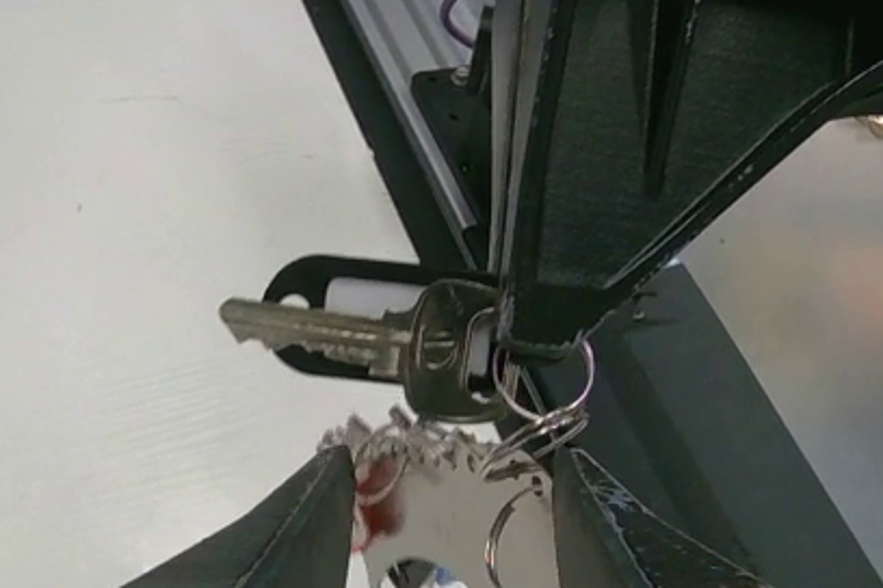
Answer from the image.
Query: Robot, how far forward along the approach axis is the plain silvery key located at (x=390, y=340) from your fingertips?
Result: Around 0.014m forward.
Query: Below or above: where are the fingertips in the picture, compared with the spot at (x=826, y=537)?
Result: The fingertips appear above the spot at (x=826, y=537) in the picture.
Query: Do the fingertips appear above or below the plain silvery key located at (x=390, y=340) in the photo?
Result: In the photo, the fingertips are below the plain silvery key located at (x=390, y=340).
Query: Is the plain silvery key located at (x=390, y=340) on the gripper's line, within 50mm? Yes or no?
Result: Yes.
